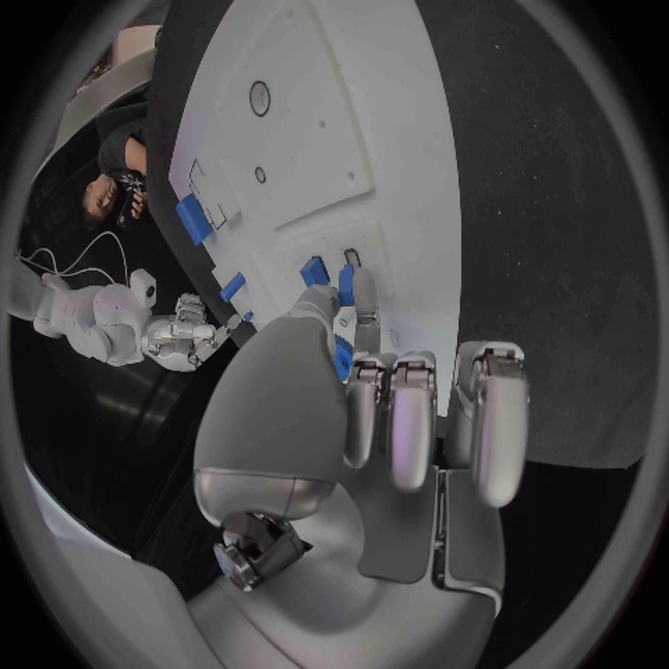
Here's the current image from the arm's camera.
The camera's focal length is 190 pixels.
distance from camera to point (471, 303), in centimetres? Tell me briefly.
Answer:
The distance from the camera to point (471, 303) is 11.5 cm.
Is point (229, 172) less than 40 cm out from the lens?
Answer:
Yes.
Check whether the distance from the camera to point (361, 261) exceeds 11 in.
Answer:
No.
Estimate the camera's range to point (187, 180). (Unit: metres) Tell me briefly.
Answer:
The camera sees point (187, 180) at a depth of 0.192 m.
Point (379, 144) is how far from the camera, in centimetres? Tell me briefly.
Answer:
The range from the camera to point (379, 144) is 8.4 cm.
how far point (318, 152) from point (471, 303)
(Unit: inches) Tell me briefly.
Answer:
Taking depth into account, point (318, 152) and point (471, 303) are 5.3 in apart.
